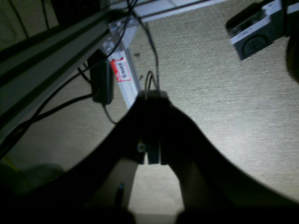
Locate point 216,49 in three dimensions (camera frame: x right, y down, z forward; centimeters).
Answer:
(22.8, -21.5, 57.5)

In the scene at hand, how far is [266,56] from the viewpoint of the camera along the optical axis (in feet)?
1.861

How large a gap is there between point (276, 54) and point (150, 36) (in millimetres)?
433

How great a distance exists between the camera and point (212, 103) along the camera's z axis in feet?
2.271

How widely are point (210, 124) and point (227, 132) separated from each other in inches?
3.70

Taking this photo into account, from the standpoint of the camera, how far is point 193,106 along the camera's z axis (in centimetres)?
71.1

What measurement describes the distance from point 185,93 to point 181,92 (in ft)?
0.059

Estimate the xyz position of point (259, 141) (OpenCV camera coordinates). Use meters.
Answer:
(0.519, 0.141, 0.777)

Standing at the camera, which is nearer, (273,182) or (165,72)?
(165,72)

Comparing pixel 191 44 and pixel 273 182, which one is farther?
pixel 273 182

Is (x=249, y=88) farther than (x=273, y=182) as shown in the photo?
No

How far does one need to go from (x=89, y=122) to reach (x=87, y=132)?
0.074 metres

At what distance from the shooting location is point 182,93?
682mm

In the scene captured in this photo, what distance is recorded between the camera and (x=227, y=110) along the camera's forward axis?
2.297ft

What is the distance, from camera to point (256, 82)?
62.0 centimetres

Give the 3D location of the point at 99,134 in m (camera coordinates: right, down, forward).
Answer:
(-0.253, 0.115, 0.879)

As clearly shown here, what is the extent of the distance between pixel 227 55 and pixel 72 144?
0.863 m

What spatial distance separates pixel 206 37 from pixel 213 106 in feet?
0.912

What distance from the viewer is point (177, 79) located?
65.2 cm

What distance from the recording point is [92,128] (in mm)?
862

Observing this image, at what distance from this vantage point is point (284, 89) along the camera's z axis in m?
0.622
